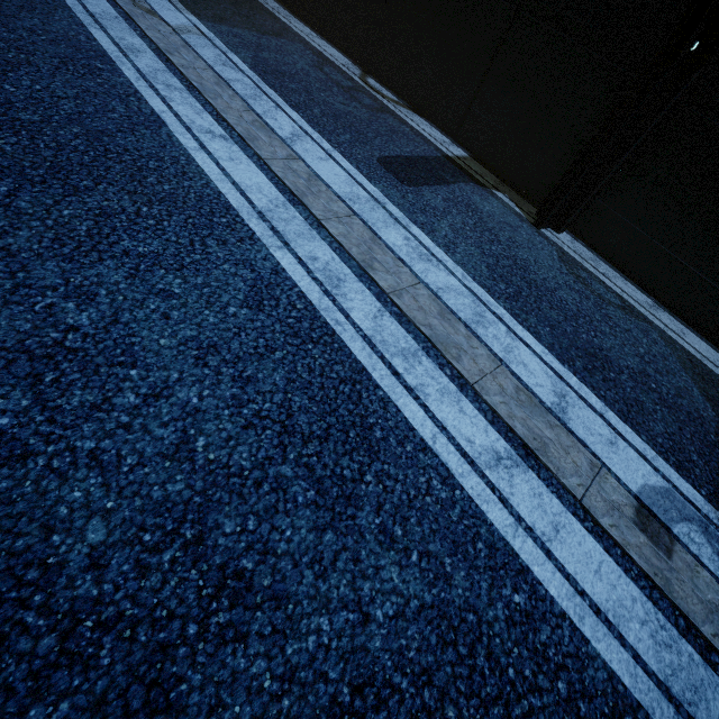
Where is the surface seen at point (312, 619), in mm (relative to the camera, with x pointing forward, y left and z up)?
(1874, 243, -1356)

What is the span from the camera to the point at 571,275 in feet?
18.3

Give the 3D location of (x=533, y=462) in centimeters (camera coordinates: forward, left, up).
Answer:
(307, -148, -88)

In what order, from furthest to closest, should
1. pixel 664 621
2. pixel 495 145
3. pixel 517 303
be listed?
pixel 495 145 > pixel 517 303 > pixel 664 621

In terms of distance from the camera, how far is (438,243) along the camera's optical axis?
4.78m

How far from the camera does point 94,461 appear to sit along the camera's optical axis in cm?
197

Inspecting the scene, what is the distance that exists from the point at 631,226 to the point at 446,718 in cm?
721

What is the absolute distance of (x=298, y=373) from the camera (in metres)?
2.77

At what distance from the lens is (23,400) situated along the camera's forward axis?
6.66 feet

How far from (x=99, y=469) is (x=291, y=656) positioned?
1.39 meters

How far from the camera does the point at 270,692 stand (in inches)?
65.2

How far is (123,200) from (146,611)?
3.27 metres

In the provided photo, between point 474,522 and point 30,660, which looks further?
point 474,522

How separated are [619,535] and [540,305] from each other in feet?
9.28

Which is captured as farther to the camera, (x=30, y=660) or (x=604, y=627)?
(x=604, y=627)

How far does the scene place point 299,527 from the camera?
2.12 m

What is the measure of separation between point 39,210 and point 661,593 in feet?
18.5

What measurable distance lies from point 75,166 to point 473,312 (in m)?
4.18

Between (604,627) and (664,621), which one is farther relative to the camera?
(664,621)

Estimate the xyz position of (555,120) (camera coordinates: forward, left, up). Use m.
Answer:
(6.35, -3.46, 4.22)

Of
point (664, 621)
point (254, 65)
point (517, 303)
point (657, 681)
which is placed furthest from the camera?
point (254, 65)

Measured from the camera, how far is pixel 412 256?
4379mm

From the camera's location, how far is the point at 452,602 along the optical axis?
215 centimetres
